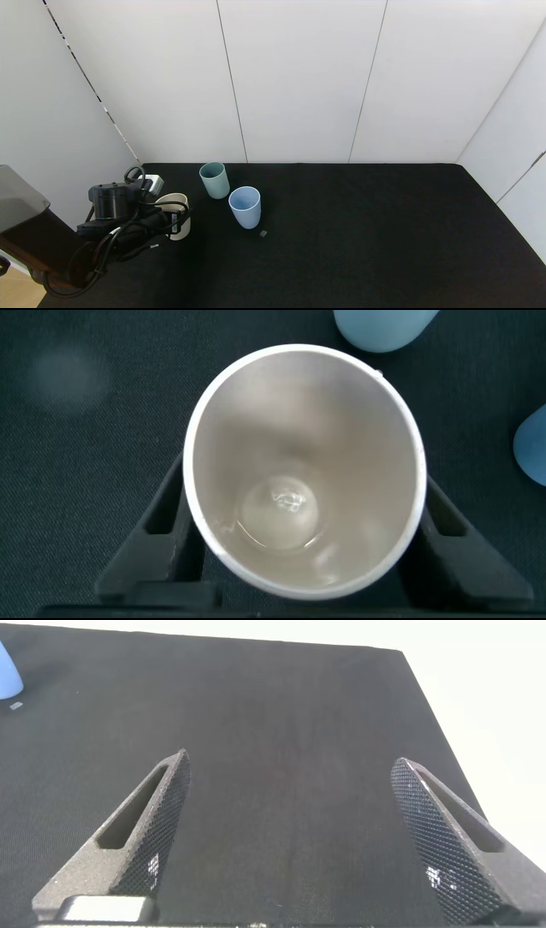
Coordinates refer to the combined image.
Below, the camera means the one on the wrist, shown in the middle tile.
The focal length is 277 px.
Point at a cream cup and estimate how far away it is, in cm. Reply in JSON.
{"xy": [341, 413], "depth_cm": 10.3}
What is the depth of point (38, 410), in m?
0.205
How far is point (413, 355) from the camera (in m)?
0.205
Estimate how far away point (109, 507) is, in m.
0.187
